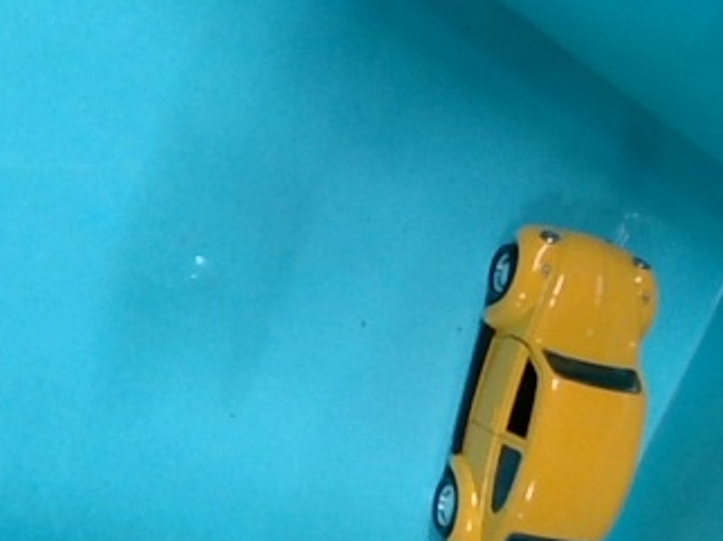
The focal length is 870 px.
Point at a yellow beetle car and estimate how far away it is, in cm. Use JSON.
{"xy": [533, 490], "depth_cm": 23.1}
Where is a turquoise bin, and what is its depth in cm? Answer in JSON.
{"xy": [162, 48], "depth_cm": 22.5}
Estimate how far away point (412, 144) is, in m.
0.250
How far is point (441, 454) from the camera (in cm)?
26.0
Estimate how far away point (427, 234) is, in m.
0.253
